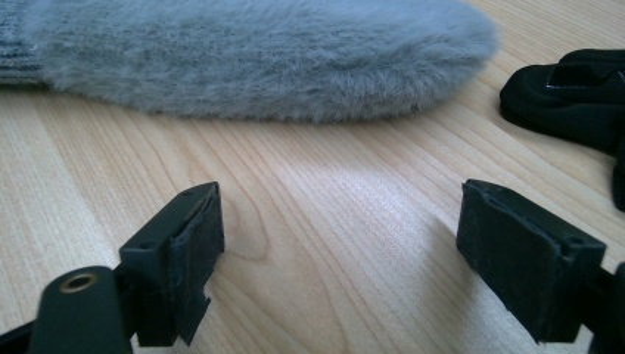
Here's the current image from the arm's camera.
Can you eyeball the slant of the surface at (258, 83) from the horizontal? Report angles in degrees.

63

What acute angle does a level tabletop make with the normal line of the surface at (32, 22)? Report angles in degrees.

61

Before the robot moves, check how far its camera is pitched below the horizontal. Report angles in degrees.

61

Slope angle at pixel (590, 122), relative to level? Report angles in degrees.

41

